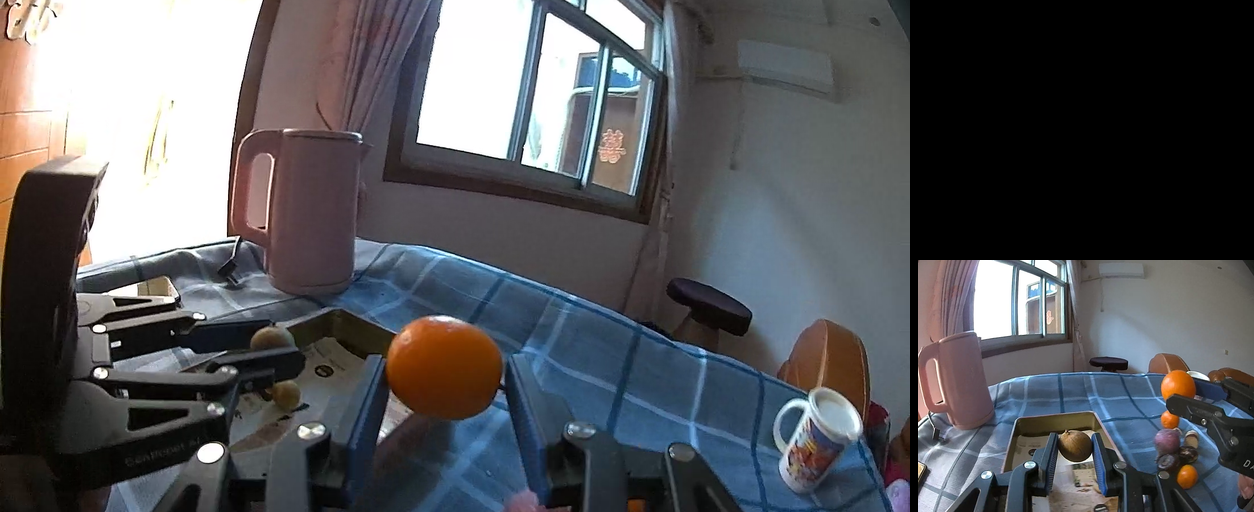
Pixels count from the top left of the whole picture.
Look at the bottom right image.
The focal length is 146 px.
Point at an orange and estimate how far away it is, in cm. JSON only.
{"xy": [1178, 384], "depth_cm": 10.0}
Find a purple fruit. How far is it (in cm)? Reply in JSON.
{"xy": [1166, 441], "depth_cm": 19.5}
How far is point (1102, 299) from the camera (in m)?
2.150
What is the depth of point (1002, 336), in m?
1.180
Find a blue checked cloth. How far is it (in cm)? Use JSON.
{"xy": [1076, 392], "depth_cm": 42.8}
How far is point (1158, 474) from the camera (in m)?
0.064
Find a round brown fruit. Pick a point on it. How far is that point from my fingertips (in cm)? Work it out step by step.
Where the fingertips would meet: at (1073, 437), depth: about 13.1 cm
Round brown fruit: at (1075, 446), depth: about 10.4 cm
Forward = object depth - fingertip depth = 10.4 - 13.1 = -2.7 cm
Right of the fingertips: about 0.2 cm
Down from the fingertips: about 0.0 cm
Straight-line distance = sqrt(forward^2 + right^2 + down^2) = sqrt((-2.7)^2 + 0.2^2 + 0.0^2) = 2.7 cm
